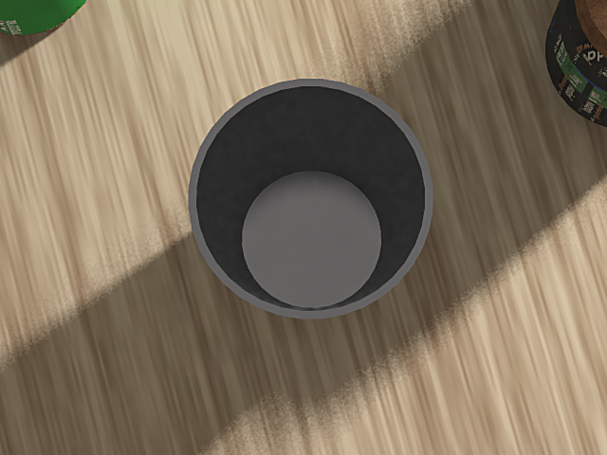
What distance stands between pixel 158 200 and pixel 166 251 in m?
0.02

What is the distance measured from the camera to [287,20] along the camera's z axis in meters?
0.89

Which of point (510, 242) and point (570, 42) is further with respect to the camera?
point (510, 242)

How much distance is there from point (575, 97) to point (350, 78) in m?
0.10

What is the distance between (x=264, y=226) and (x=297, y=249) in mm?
17

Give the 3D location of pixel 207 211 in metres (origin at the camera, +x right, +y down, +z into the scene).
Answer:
(-0.036, -0.006, 0.795)

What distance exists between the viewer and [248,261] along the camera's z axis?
86.4 centimetres

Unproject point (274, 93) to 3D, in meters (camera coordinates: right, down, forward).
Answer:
(-0.011, -0.050, 0.784)

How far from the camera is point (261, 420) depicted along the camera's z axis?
0.86 meters

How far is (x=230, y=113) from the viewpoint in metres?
0.78

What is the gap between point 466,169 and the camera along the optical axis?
0.87m

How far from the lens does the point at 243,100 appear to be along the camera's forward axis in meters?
0.78

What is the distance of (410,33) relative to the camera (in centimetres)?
88.4

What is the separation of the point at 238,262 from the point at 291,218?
3.7cm

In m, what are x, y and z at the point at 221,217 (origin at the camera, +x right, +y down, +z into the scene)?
(-0.032, -0.004, 0.823)

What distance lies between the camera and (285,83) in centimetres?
78.3

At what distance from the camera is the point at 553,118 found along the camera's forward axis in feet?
2.88

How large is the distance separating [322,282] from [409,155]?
9.5cm

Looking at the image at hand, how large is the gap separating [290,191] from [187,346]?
7.7 cm

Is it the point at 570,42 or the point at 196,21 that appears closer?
the point at 570,42
